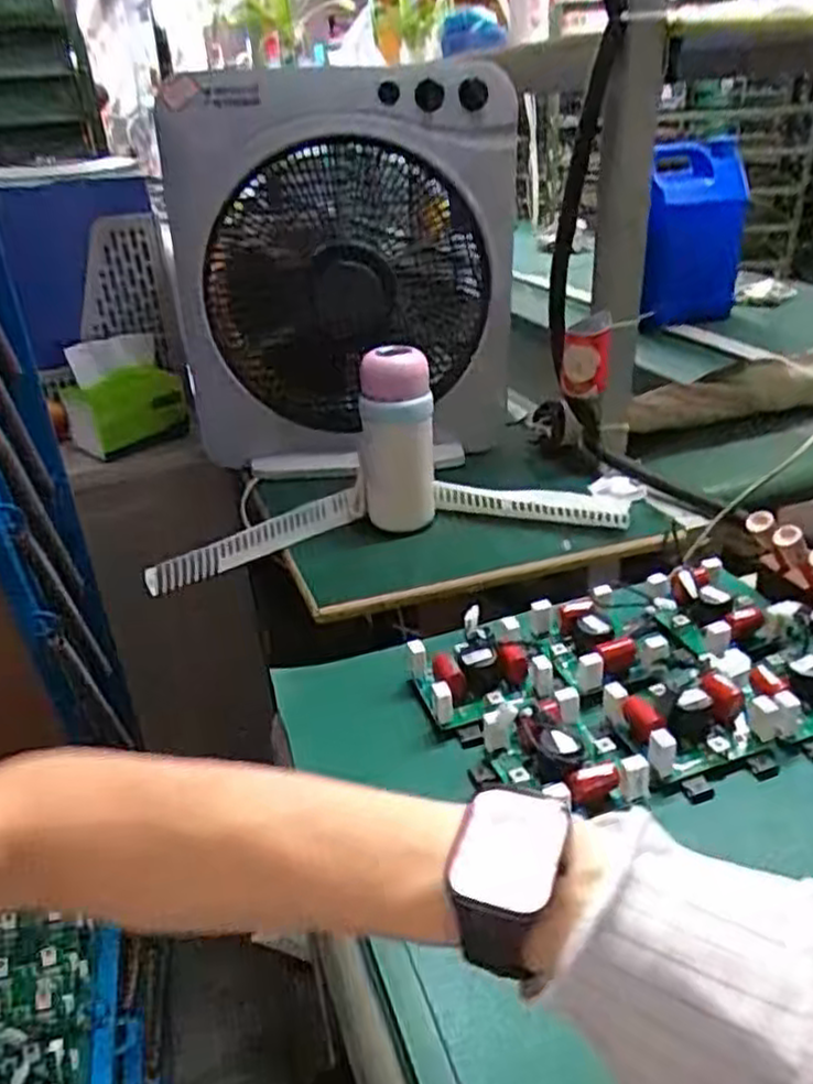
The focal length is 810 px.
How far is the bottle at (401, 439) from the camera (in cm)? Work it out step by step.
Edges: (395, 345), (397, 533)
Physical span ~ 18.3 cm
Apparent span = sqrt((397 - 395)**2 + (533 - 345)**2) = 188 px
Depth = focal length * physical span / apparent span = 810 * 18.3 / 188 = 78.8 cm
